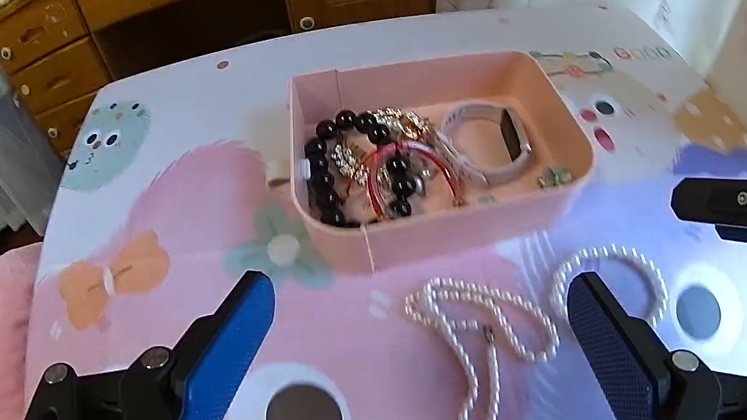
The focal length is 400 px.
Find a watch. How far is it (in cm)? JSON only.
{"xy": [513, 132], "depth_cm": 26.3}
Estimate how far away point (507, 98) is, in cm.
31.1
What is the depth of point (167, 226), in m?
0.24
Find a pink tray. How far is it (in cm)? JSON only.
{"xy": [430, 85], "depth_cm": 28.9}
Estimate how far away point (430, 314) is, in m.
0.20
